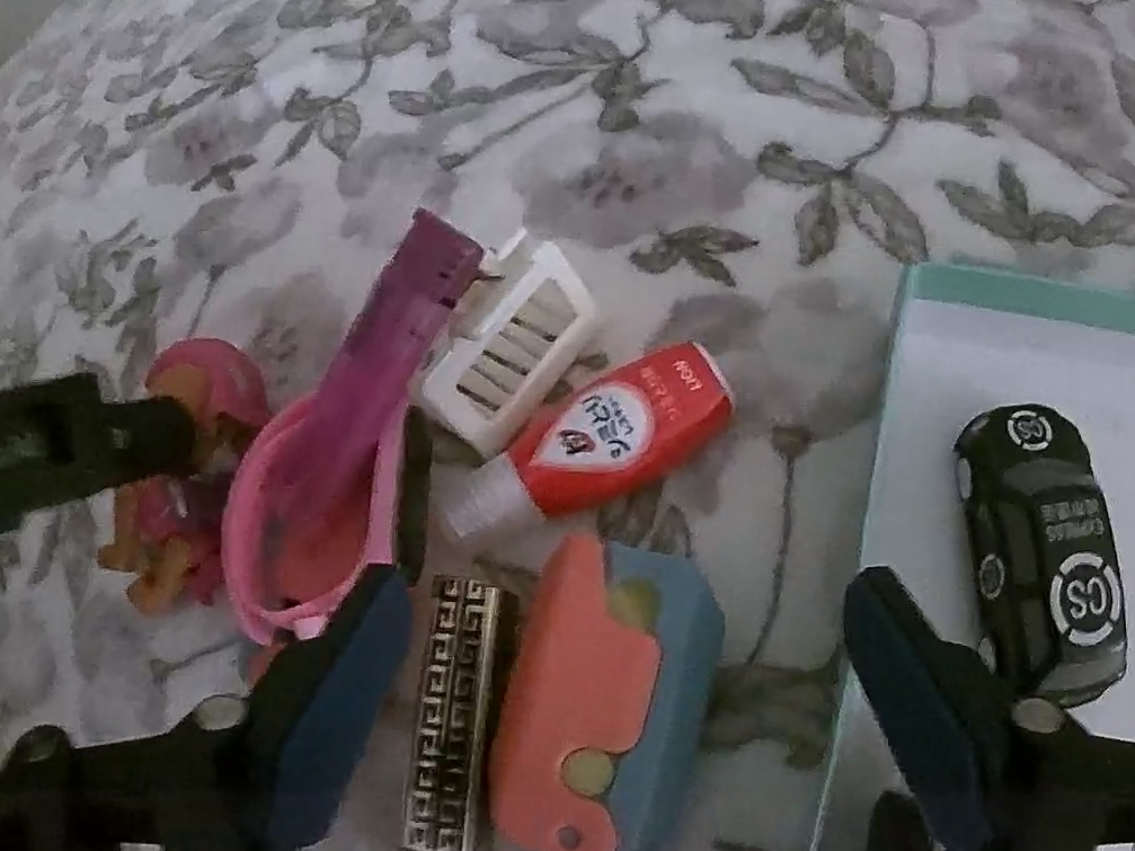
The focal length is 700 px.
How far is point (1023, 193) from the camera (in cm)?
19.3
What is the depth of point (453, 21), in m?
0.278
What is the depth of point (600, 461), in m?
0.158
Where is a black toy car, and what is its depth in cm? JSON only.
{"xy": [1044, 551], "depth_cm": 11.9}
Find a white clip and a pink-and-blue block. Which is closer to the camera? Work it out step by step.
White clip: at (514, 360), depth ≈ 17.3 cm
Pink-and-blue block: at (610, 703), depth ≈ 13.1 cm
Compare the depths: 13.1 < 17.3
Answer: pink-and-blue block
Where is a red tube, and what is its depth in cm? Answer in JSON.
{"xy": [627, 433], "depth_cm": 15.9}
